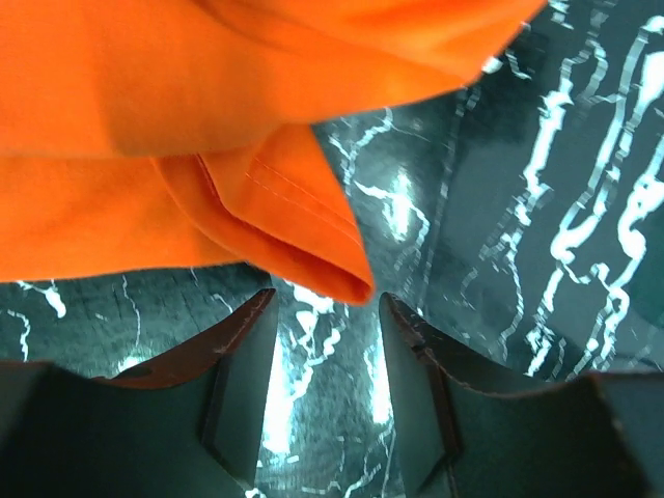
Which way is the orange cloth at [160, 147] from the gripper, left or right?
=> Left.
